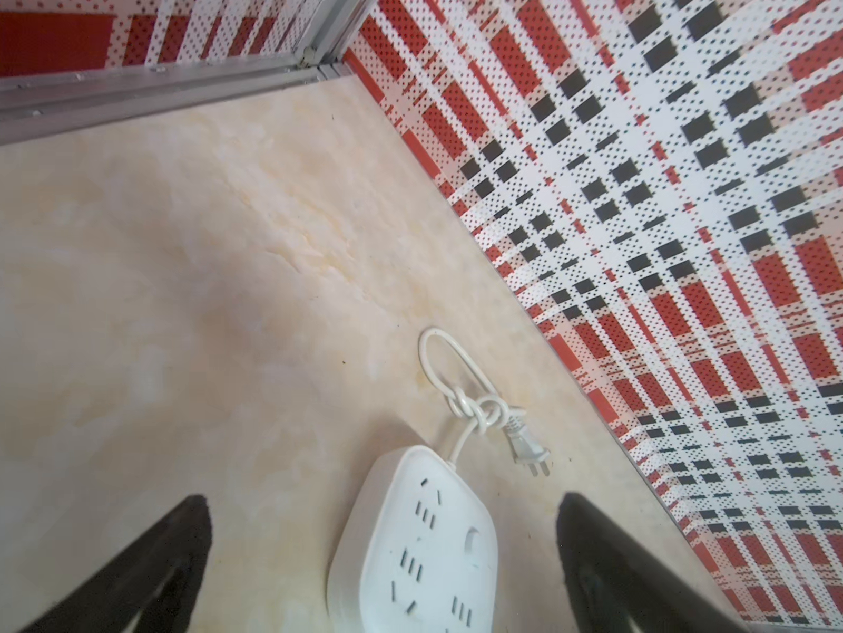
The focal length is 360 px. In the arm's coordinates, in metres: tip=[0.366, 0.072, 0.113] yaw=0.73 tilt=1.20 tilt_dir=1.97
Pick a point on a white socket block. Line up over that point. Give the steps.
White socket block: pixel (415, 559)
Where the gripper would land: (226, 545)
Error right in the picture ~ 0.093 m
Error up in the picture ~ -0.004 m
Picture right, in the arm's axes = (cos(yaw), sin(yaw)) = (cos(0.73), sin(0.73)) = (0.745, 0.667)
Picture up, in the arm's axes = (-sin(yaw), cos(yaw)) = (-0.667, 0.745)
Move = error right * picture right + error up * picture up = 0.093 * (0.745, 0.667) + (-0.004) * (-0.667, 0.745) = (0.072, 0.059) m
Goal = tip + move = (0.366, 0.072) + (0.072, 0.059) = (0.438, 0.131) m
Length of the move = sqrt(0.072**2 + 0.059**2) = 0.093 m
Already lined up (within 0.02 m)? 0.093 >= 0.02, so no
